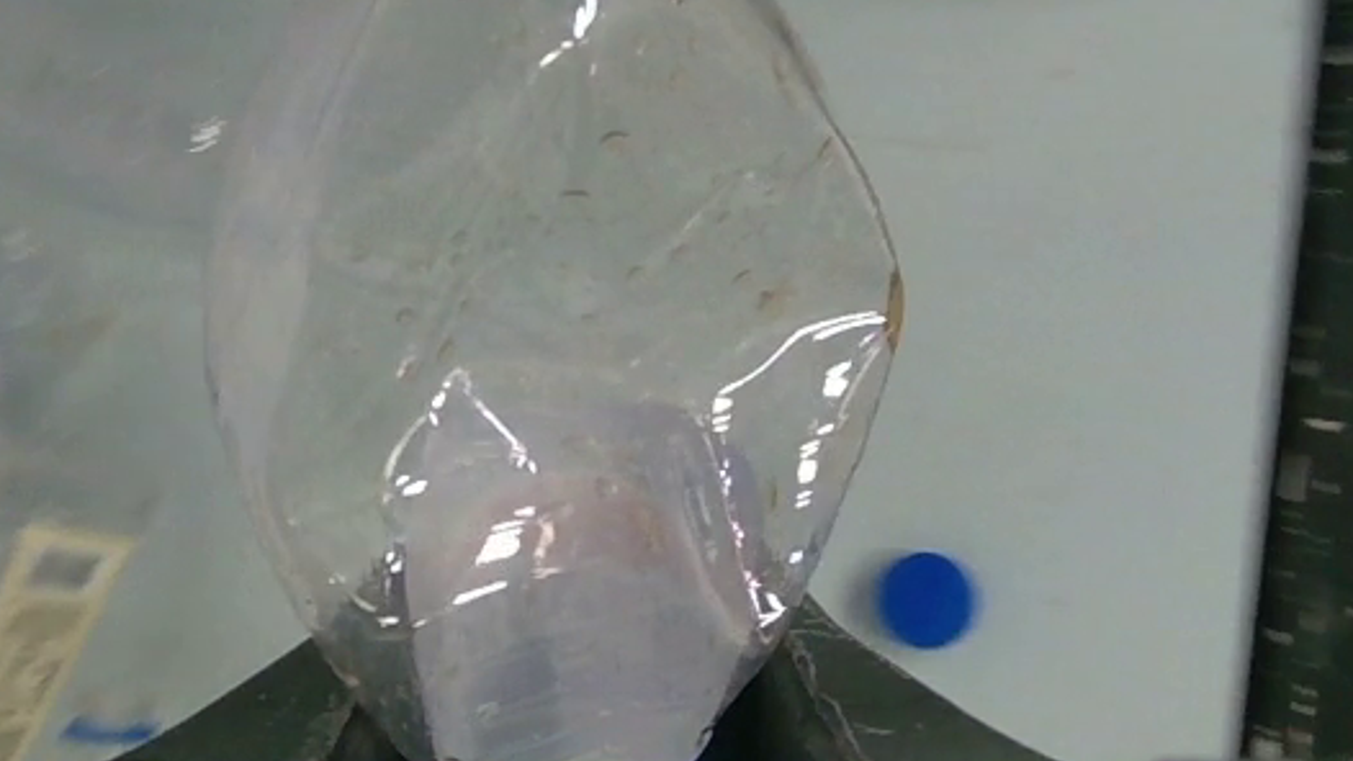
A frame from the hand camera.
The small blue bottle cap at (932, 597): how wide?
A. 16 millimeters
B. 29 millimeters
B
Tell me the distance from the viewpoint to the small blue bottle cap at (932, 597).
A. 714 millimeters
B. 342 millimeters
B
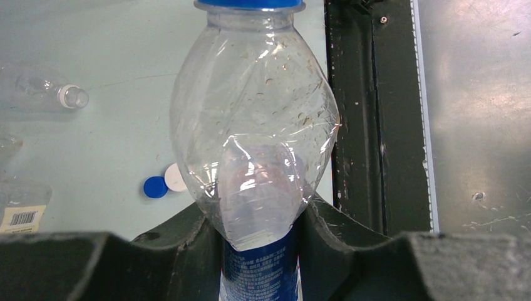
The blue cap at (155, 188): how wide?
A. 32 millimeters
B. 65 millimeters
A
Tell me the distance from the viewpoint to the white cap at (174, 181).
A. 212 millimeters
B. 361 millimeters
B
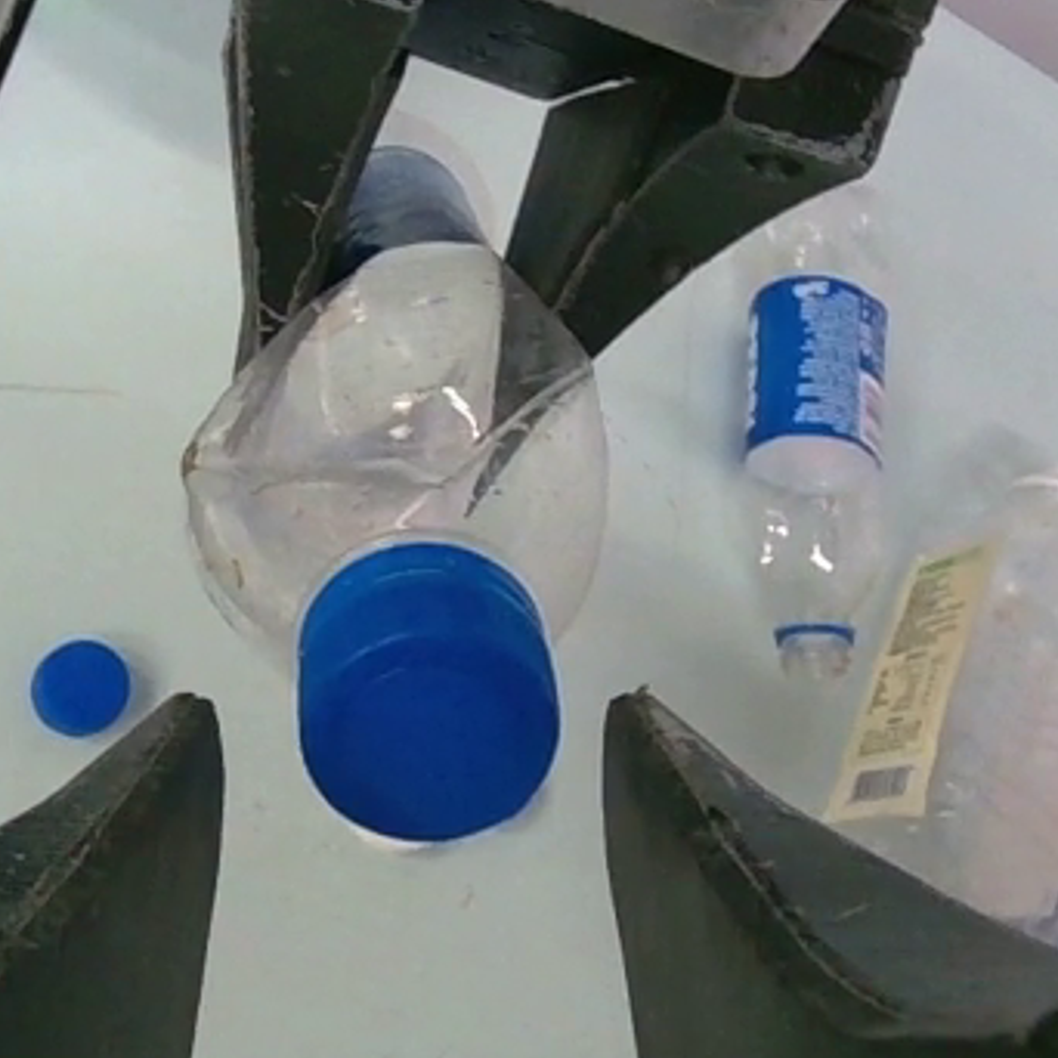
Tell me the distance from the viewpoint to the bottle at (397, 459).
A. 182 millimeters
B. 395 millimeters
C. 856 millimeters
A
